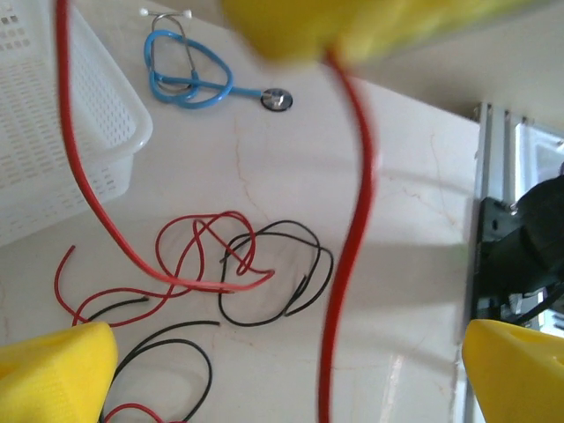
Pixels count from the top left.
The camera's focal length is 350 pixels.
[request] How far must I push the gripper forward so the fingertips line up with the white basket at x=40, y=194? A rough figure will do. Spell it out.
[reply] Seventeen centimetres.
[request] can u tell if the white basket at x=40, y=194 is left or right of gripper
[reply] Left.
